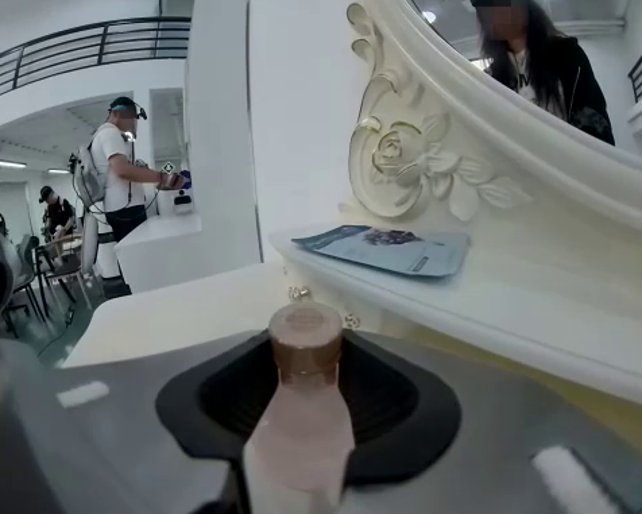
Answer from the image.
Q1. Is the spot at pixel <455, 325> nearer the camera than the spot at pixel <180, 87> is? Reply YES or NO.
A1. YES.

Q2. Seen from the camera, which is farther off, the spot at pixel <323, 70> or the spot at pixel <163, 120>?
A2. spot at pixel <163, 120>

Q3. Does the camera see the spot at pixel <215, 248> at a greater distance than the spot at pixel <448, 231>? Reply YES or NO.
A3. YES.

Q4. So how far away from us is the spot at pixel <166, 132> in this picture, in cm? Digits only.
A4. 222.0

